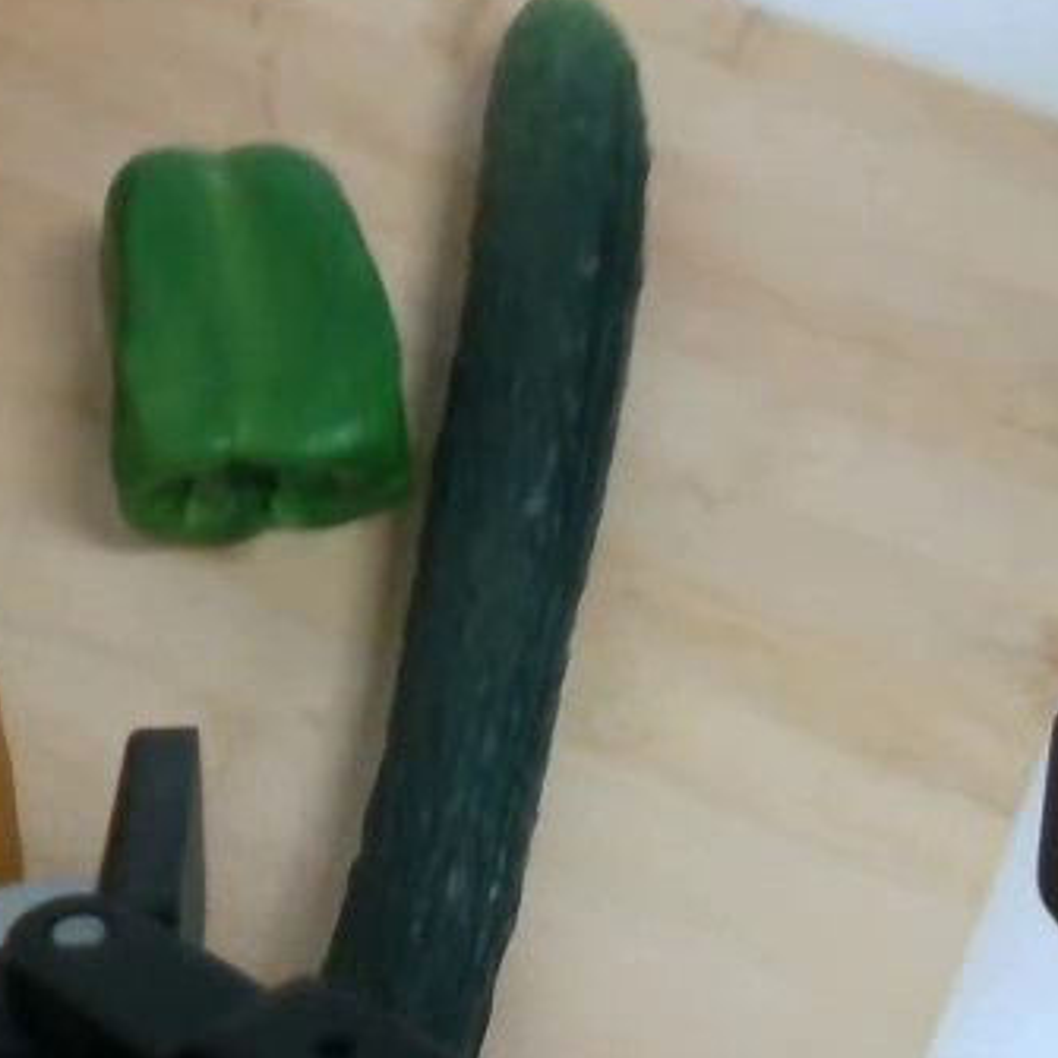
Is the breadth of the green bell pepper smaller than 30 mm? no
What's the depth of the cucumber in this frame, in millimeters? roughly 417 mm
